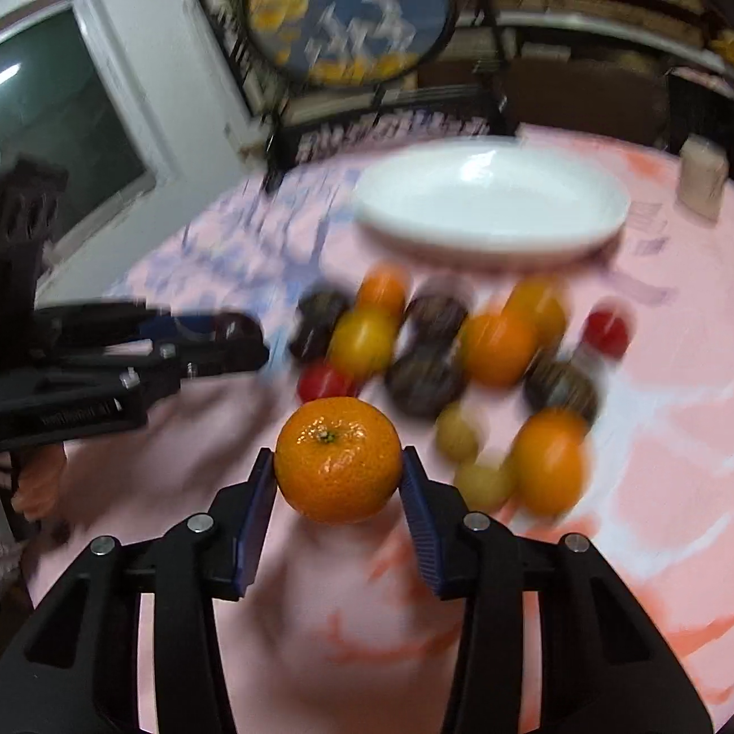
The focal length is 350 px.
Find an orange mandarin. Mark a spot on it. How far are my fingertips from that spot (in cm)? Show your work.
Where the fingertips would meet: pixel (343, 464), depth ≈ 12.9 cm
Orange mandarin: pixel (337, 459), depth ≈ 9.5 cm
Ahead = object depth − fingertip depth = 9.5 − 12.9 = -3.4 cm
Right of the fingertips ≈ -0.2 cm
Down from the fingertips ≈ -1.1 cm
Distance = √(ahead² + right² + down²) = √((-3.4)² + (-0.2)² + (-1.1)²) = 3.6 cm
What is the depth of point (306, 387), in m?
0.17
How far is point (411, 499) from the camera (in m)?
0.09
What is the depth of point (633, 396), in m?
0.13
